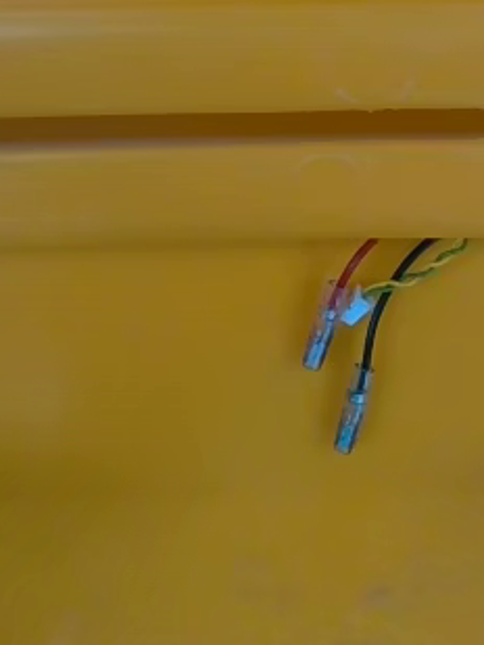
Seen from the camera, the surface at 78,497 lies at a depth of 222 mm.
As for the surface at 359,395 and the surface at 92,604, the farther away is the surface at 92,604.
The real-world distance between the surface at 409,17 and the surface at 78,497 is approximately 155 mm.
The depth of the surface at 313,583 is 226 mm.
